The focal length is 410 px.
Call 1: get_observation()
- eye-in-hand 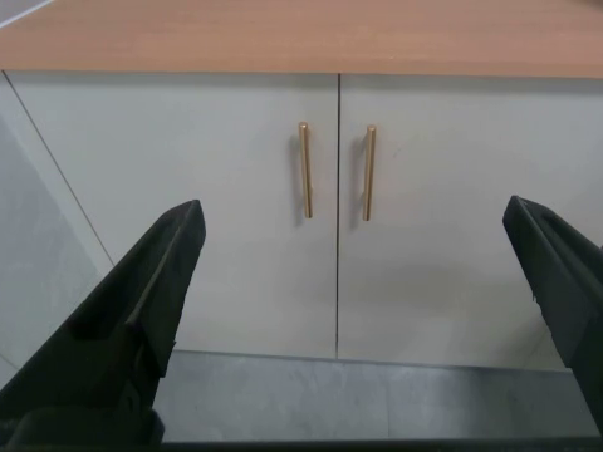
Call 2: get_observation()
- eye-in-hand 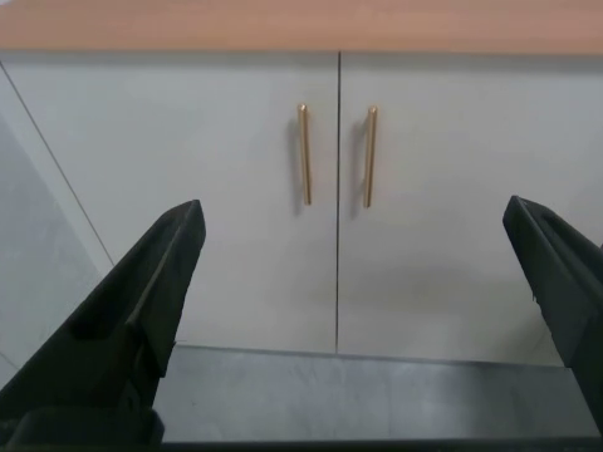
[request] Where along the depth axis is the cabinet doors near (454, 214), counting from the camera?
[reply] around 56 centimeters
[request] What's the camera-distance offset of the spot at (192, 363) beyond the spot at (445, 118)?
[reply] around 50 centimeters
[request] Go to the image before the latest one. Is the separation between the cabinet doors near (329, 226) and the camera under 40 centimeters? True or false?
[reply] false
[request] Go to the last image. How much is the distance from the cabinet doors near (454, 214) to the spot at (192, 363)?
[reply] around 71 centimeters
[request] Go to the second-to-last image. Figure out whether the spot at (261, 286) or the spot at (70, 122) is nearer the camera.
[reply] the spot at (70, 122)
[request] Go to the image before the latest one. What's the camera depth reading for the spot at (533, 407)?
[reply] around 87 centimeters
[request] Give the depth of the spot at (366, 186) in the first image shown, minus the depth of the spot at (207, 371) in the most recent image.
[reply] -43 centimeters
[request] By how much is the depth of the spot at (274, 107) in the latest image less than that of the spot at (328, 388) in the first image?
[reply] 45 centimeters
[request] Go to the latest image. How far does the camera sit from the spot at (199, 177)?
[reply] around 56 centimeters
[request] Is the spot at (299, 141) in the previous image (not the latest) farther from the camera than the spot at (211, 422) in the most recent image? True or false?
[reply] false
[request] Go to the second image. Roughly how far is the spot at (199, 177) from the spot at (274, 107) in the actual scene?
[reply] around 16 centimeters
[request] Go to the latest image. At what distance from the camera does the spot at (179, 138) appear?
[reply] around 52 centimeters
